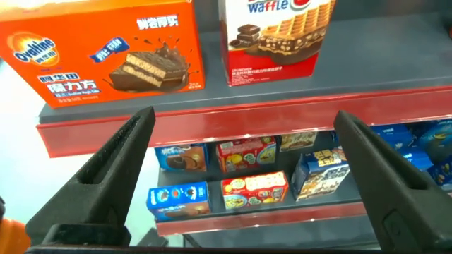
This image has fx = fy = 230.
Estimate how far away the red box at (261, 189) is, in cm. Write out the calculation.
Actual span: about 14.7 cm
Edge pixels: (223, 195), (287, 185)
Apparent span = sqrt((287 - 223)^2 + (195 - 185)^2) = 65 px
Distance = focal length * actual span / apparent span = 230 * 14.7 / 65 = 52.0 cm
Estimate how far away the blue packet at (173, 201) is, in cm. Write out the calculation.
Actual span: about 13.5 cm
Edge pixels: (147, 205), (208, 198)
Apparent span = sqrt((208 - 147)^2 + (205 - 198)^2) = 61 px
Distance = focal length * actual span / apparent span = 230 * 13.5 / 61 = 50.9 cm
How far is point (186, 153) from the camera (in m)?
0.592
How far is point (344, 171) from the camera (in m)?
0.495
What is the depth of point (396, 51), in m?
0.282
